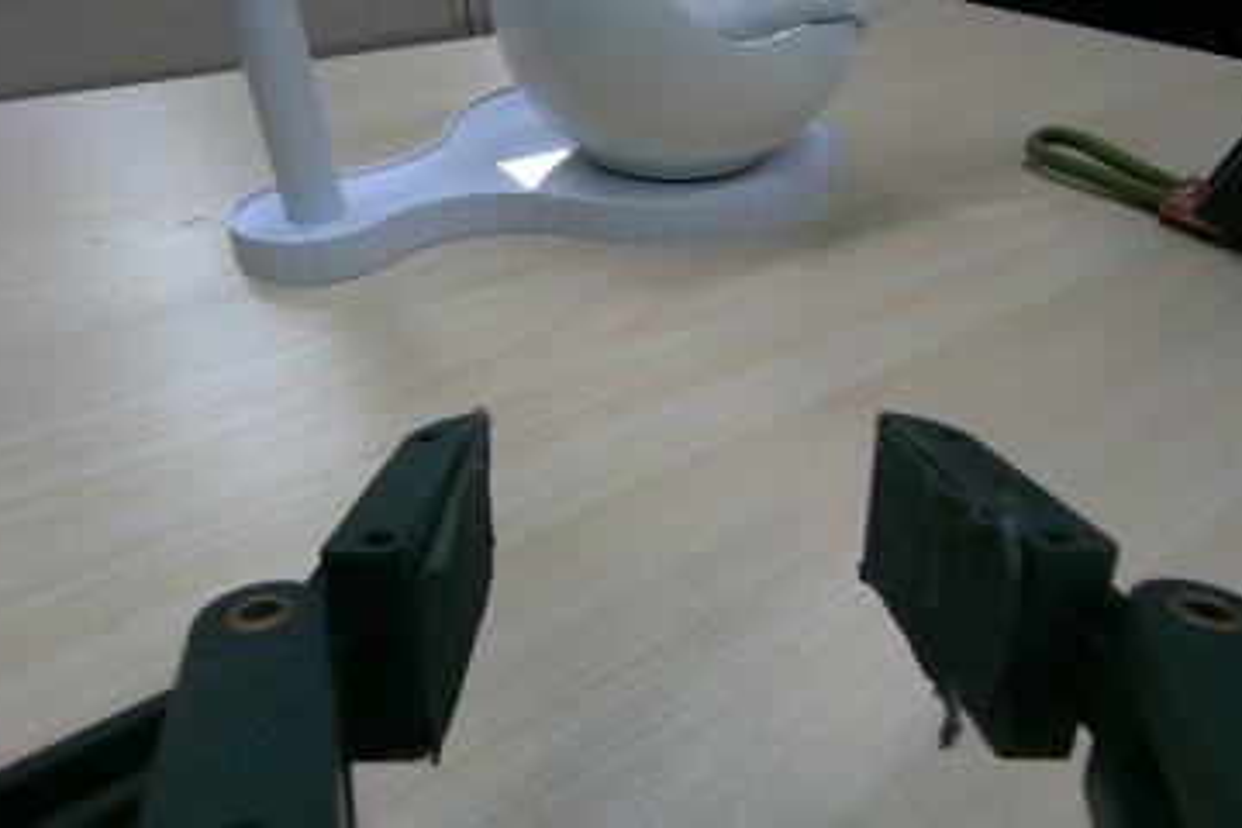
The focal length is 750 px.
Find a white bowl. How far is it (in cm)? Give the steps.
Location: (674, 98)
Endpoints: (526, 89), (836, 89)
Span in pixels = 836 - 526 = 310 px
Real span: about 10.8 cm
Distance from the camera = focal length * real span / span in pixels = 750 * 10.8 / 310 = 26.1 cm
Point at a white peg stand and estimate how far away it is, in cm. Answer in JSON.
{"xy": [501, 181], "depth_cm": 27.8}
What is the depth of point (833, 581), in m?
0.157
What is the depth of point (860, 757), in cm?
12.8
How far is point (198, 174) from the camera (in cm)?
31.8
